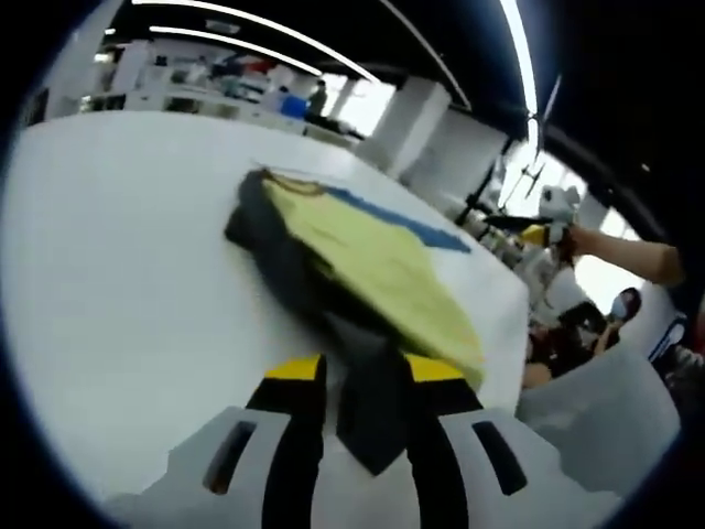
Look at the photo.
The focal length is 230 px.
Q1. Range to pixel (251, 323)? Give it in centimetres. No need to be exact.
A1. ~14 cm

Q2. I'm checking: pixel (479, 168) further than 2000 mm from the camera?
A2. yes

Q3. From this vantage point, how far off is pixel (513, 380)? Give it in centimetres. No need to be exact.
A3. ~22 cm

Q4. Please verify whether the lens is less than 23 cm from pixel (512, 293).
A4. no

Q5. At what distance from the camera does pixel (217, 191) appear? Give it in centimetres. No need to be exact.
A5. ~26 cm

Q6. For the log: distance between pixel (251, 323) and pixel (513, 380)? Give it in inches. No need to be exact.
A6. ~12 in

